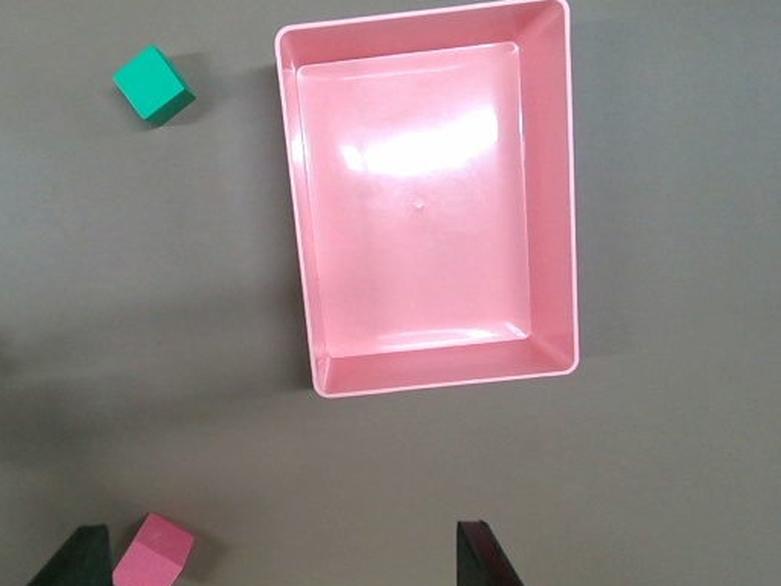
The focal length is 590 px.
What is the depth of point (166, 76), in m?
0.532
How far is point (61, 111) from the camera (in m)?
0.588
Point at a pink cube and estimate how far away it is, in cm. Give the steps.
Pixel: (156, 557)
Edges: (130, 546), (177, 574)
Span in pixels = √((177 - 130)² + (574 - 546)²) = 55 px
Actual span ≈ 5.8 cm
Distance from the camera = focal length × actual span / span in pixels = 590 × 5.8 / 55 = 62.2 cm
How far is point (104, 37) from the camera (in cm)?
57.3
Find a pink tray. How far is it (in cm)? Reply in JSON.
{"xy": [430, 139], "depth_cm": 58.3}
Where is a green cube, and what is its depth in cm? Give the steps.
Pixel: (156, 90)
Edges: (131, 103), (174, 70)
Span in pixels = √((174 - 131)² + (103 - 70)²) = 54 px
Actual span ≈ 4.9 cm
Distance from the camera = focal length × actual span / span in pixels = 590 × 4.9 / 54 = 53.5 cm
